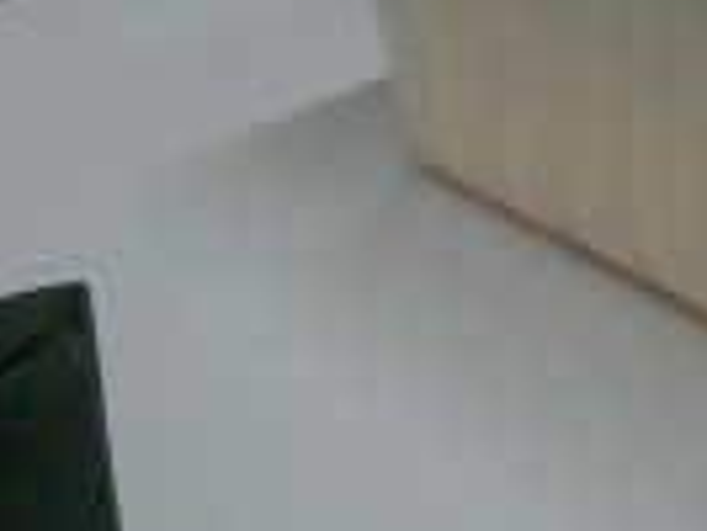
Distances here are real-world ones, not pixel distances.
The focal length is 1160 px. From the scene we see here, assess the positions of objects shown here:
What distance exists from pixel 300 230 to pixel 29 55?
17.5 centimetres

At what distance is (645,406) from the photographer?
251 mm

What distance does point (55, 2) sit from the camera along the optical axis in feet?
1.630

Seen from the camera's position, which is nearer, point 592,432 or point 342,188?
point 592,432

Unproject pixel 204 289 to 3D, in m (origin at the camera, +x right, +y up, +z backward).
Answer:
(-0.037, -0.006, -0.312)

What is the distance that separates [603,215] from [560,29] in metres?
0.049

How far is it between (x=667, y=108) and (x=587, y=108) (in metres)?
0.026

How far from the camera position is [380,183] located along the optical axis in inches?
13.64

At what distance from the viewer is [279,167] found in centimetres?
36.2

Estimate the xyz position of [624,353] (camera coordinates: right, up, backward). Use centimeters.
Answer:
(6.4, -2.1, -26.7)

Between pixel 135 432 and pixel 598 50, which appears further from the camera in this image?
pixel 135 432

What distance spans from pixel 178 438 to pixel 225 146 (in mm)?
134

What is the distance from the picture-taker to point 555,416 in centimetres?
25.2

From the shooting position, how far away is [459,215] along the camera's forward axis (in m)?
0.326

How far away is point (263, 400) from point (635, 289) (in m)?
0.095

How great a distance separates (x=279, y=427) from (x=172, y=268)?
0.250 ft

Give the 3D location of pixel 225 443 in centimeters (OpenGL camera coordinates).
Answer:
(-2.7, -3.9, -26.2)

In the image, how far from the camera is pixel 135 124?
396mm

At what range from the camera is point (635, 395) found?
9.99 inches

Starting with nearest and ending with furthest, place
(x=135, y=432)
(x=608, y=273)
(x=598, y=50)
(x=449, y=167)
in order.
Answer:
(x=598, y=50), (x=135, y=432), (x=608, y=273), (x=449, y=167)

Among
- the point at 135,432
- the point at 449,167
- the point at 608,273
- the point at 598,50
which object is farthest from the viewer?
the point at 449,167

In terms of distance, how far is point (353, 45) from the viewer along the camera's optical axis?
43.0 cm

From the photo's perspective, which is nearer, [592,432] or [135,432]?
[592,432]
